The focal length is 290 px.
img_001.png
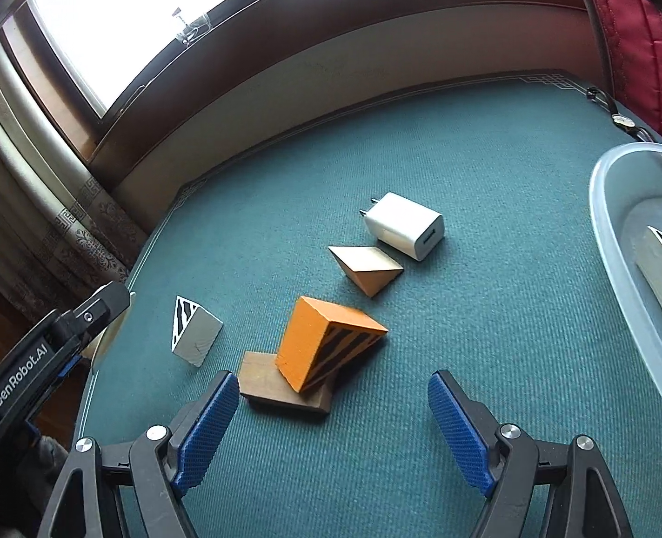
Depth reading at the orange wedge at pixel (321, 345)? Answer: 0.125 metres
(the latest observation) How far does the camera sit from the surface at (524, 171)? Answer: 0.177 metres
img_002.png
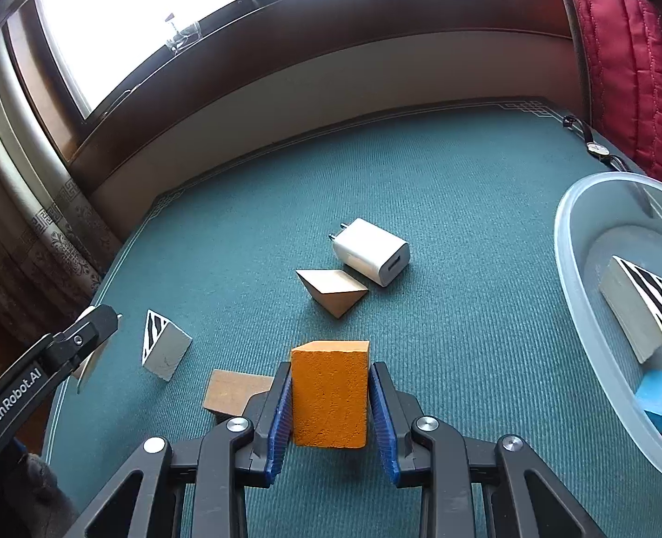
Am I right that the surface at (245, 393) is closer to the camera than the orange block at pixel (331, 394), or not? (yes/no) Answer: No
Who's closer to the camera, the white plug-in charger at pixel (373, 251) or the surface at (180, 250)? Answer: The white plug-in charger at pixel (373, 251)
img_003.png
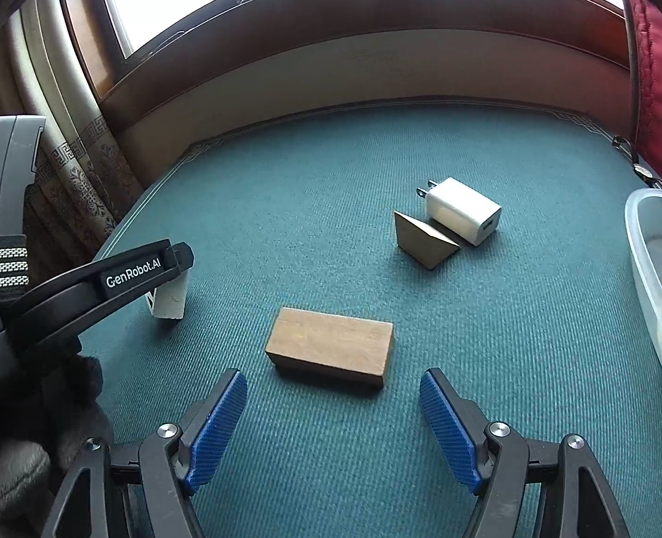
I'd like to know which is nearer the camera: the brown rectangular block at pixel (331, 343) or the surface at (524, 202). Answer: The brown rectangular block at pixel (331, 343)
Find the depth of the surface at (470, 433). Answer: 0.065 metres
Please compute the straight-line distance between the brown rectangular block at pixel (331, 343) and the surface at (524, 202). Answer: 0.180 metres
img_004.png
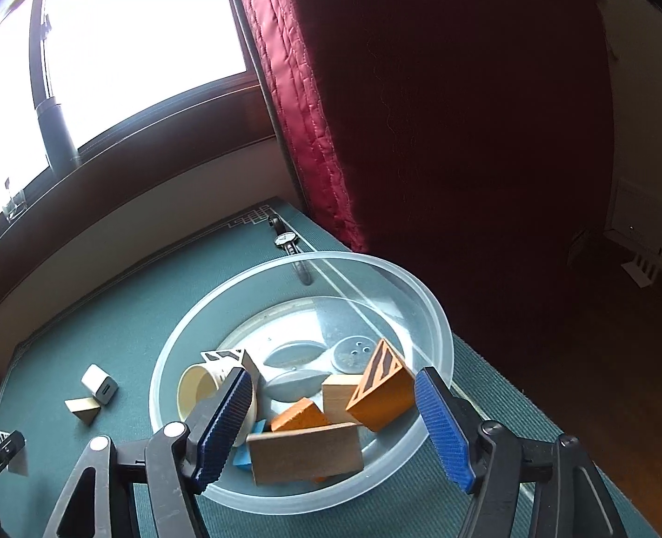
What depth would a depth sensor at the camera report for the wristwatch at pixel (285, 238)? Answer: 0.384 metres
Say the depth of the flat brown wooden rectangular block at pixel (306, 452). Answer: 0.125 metres
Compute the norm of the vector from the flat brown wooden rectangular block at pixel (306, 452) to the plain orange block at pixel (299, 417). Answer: 0.022 metres
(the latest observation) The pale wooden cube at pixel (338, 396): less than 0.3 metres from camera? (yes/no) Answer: Yes
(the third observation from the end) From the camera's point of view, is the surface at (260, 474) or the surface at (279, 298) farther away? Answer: The surface at (279, 298)
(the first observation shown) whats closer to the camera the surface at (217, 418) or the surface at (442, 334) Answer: The surface at (217, 418)
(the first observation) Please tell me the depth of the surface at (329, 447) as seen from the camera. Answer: 0.123 metres
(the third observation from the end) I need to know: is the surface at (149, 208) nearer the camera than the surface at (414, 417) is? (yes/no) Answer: No
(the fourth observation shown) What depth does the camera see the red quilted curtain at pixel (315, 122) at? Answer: 0.302 metres
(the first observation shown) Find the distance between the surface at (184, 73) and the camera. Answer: 0.352 metres
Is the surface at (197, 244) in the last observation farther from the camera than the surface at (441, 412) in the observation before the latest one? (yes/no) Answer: Yes
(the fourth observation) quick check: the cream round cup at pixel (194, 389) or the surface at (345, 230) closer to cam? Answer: The cream round cup at pixel (194, 389)
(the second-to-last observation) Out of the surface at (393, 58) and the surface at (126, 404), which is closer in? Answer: The surface at (126, 404)
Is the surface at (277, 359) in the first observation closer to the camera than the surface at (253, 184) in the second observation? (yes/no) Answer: Yes
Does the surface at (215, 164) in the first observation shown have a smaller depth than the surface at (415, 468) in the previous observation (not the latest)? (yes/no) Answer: No
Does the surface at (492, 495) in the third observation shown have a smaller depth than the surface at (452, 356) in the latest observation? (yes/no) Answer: Yes
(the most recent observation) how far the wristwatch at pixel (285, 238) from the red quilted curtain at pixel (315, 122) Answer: 0.159 metres
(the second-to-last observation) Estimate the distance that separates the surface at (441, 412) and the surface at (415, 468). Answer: 0.033 metres
